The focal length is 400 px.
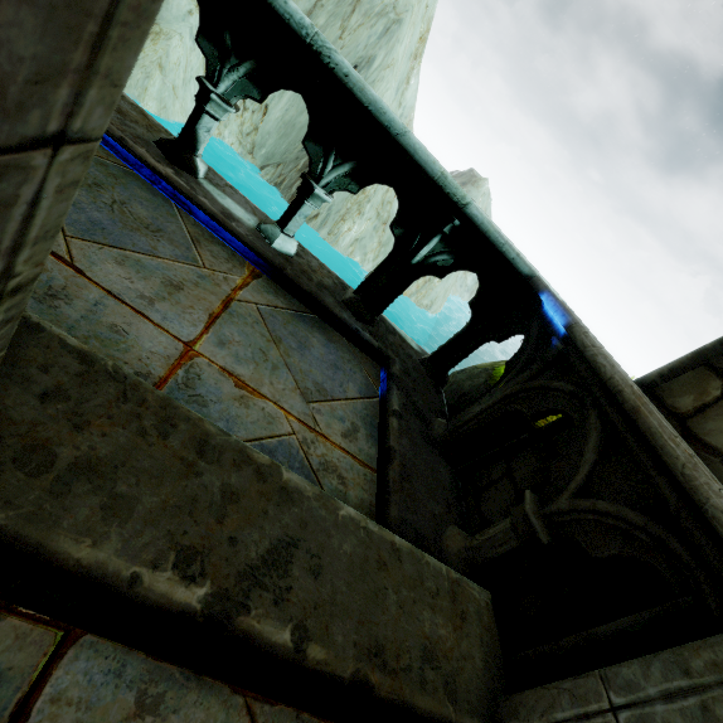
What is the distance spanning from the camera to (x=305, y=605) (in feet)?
4.23

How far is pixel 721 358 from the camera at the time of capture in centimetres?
202

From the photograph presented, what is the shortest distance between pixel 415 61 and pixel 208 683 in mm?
29771

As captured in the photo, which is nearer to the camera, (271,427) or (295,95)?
(271,427)

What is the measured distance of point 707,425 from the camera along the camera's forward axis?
189 cm

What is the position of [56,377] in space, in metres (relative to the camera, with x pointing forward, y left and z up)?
(1.21, 0.91, -0.05)

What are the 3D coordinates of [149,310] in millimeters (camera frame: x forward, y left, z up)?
(2050, 1076, 255)

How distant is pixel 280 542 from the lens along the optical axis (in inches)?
54.1

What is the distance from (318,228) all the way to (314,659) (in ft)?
72.9

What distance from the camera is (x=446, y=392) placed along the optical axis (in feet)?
13.4

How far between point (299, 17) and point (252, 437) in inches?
97.6

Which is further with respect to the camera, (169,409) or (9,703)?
(169,409)

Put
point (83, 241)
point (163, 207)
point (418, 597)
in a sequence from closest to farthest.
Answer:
point (418, 597), point (83, 241), point (163, 207)

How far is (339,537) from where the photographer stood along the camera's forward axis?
1.57m

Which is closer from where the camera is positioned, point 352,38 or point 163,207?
point 163,207

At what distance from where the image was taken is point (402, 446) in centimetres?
267

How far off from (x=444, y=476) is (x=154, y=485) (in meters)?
2.04

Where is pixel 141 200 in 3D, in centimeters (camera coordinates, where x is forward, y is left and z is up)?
(261, 141, 103)

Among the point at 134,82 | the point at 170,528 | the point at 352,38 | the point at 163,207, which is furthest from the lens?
the point at 352,38

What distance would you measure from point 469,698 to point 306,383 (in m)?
1.74

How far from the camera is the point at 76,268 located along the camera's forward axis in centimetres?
190

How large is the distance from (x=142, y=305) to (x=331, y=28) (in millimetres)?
23855

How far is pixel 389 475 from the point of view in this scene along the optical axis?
2.39 metres
